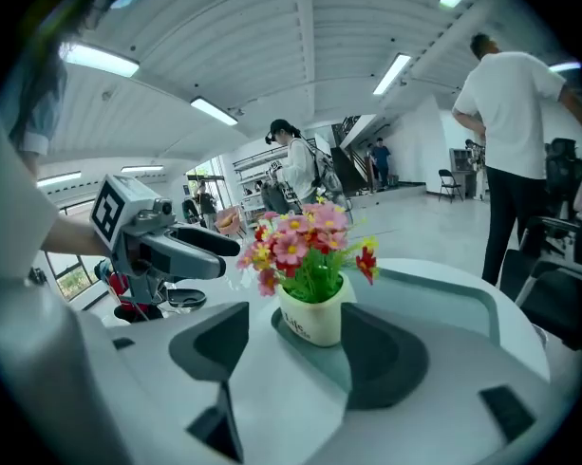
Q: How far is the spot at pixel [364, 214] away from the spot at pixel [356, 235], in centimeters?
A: Straight line: 115.1 centimeters.
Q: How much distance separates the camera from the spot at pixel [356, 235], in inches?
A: I'd say 85.6 inches.
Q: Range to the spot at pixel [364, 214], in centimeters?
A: Maybe 303.7 centimeters.
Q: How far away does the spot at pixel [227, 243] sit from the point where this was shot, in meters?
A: Looks like 0.211 meters.
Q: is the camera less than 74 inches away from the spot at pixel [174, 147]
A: No
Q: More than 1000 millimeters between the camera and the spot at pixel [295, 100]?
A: Yes
